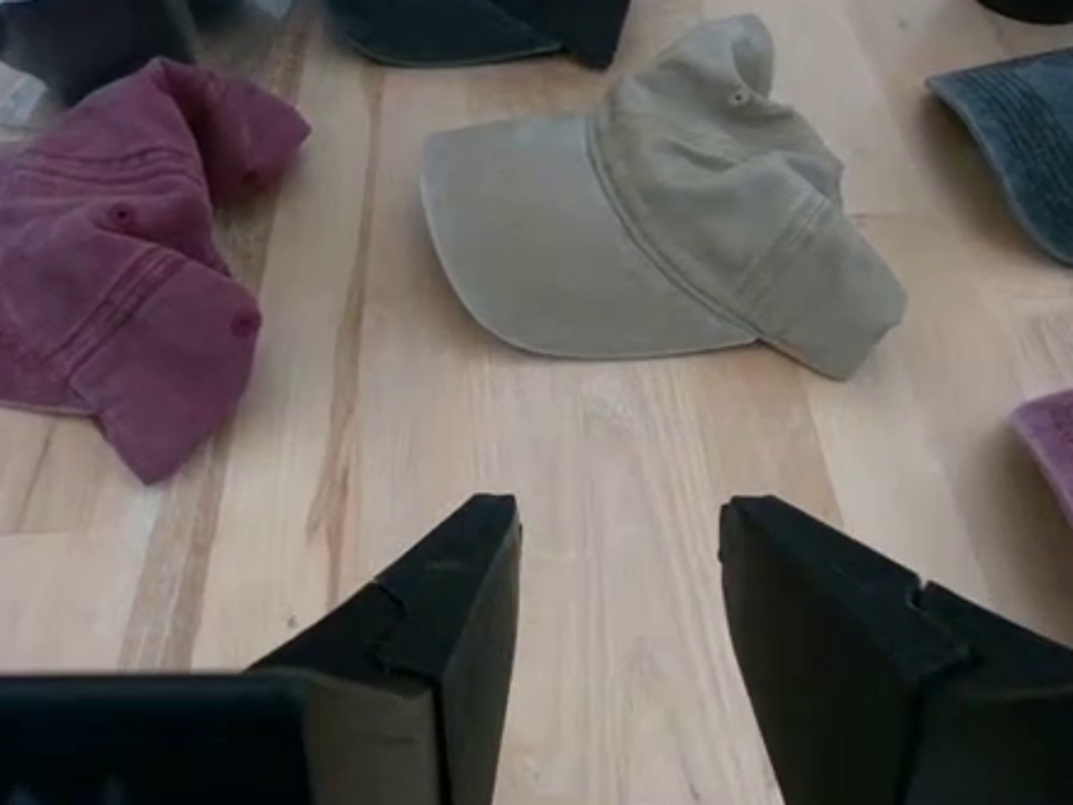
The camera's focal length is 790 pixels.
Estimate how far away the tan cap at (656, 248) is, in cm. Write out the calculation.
Physical size ≈ 17.4 cm
Edges: (477, 323), (842, 171)
Apparent size = √((842 − 477)² + (323 − 171)²) = 395 px
Depth = focal length × physical size / apparent size = 790 × 17.4 / 395 = 34.8 cm
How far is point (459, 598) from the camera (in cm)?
7.2
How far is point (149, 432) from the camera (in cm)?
29.3
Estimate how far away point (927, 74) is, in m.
0.454
